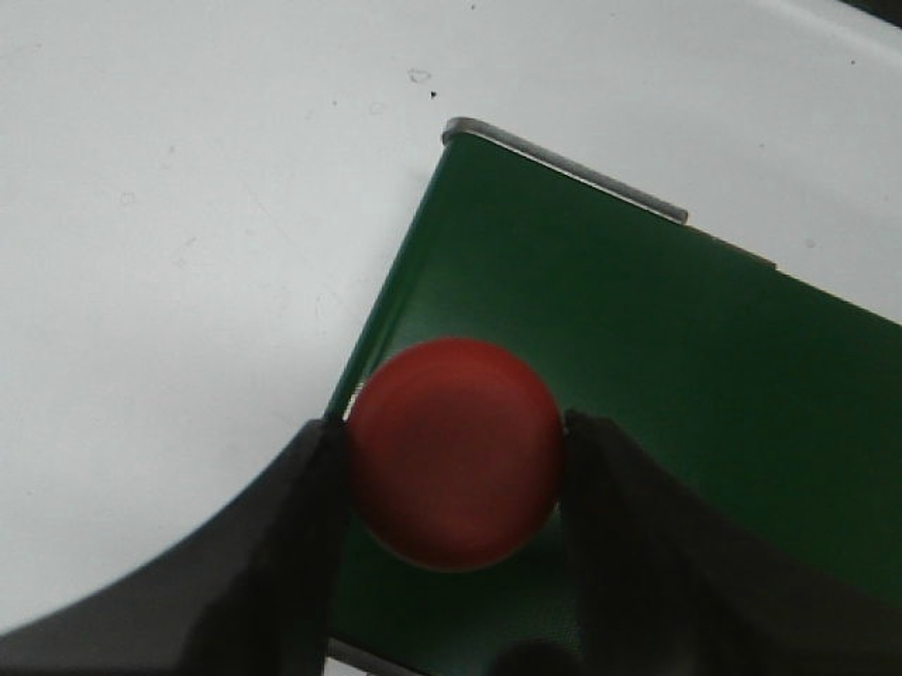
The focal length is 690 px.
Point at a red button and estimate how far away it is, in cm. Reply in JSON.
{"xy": [455, 423], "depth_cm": 12.0}
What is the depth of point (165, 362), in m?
0.26
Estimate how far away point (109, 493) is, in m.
0.25
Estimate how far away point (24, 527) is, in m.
0.25
